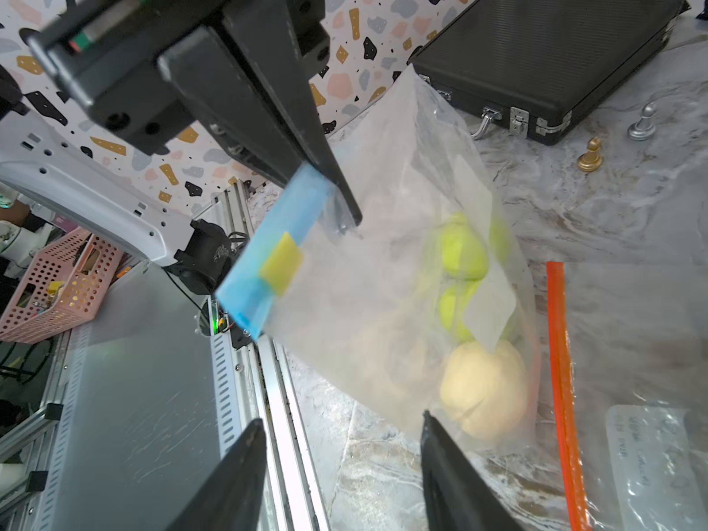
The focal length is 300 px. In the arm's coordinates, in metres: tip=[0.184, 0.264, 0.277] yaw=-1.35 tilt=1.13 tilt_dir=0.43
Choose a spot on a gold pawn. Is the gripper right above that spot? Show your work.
Gold pawn: at (590, 156)
Going straight down, the gripper lands at: (453, 473)
Error right in the picture ≈ 0.226 m
Error up in the picture ≈ 0.298 m
Picture right, in the arm's axes = (cos(yaw), sin(yaw)) = (cos(-1.35), sin(-1.35)) = (0.219, -0.976)
Picture up, in the arm's axes = (-sin(yaw), cos(yaw)) = (0.976, 0.219)
Move = error right * picture right + error up * picture up = 0.226 * (0.219, -0.976) + 0.298 * (0.976, 0.219) = (0.340, -0.155) m
New position = tip + move = (0.184, 0.264) + (0.340, -0.155) = (0.524, 0.109) m
Length of the move = sqrt(0.340^2 + (-0.155)^2) = 0.374 m
Lined up (within 0.02 m)? 0.374 >= 0.02, so no
